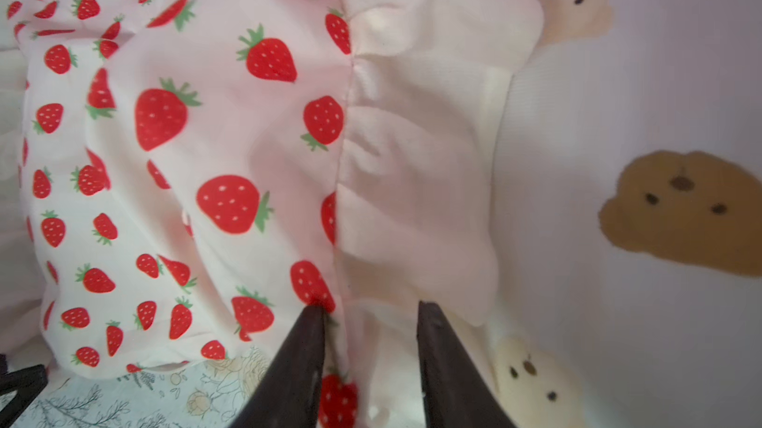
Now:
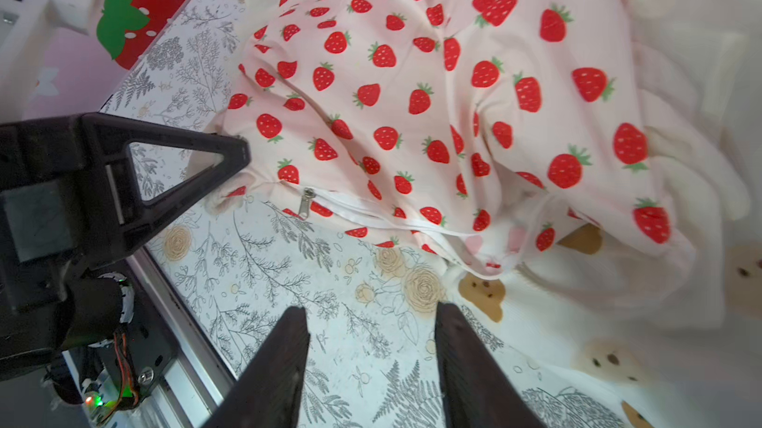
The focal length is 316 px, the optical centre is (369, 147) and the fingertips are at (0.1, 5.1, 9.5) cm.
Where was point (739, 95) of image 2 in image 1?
[501, 144]
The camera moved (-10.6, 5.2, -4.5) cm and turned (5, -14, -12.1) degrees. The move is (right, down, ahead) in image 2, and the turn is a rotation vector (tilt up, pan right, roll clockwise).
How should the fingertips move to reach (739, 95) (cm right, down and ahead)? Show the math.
Same point in image 1: (501, 144)
Lens distortion: small
With the camera's turn undone = (501, 144) rotated by (-5, 14, 12.1) degrees = (599, 214)
Disparity in x = 599 - 739 = -140 px
Pixels from centre = 599 - 369 = 230 px
Depth = (focal length * move right - pixels from centre * move ahead) / disparity = (316 * (-10.6) - 230 * (-4.5)) / (-140) = (-3349.6 - (-1035)) / (-140) = -2314.6 / (-140) = 16.5 cm
Right of the camera = (x - centre x) * depth / focal length = (739 - 369) * 16.5 / 316 = 19.3 cm
Down from the camera = (y - centre y) * depth / focal length = (95 - 147) * 16.5 / 316 = -2.7 cm
Offset = (right, down, depth) - fingertips = (19.3, -2.7, 16.5) - (0.1, 5.1, 9.5) = (19.2, -7.8, 7.0) cm
If I closed now, would that point be between the fingertips? no
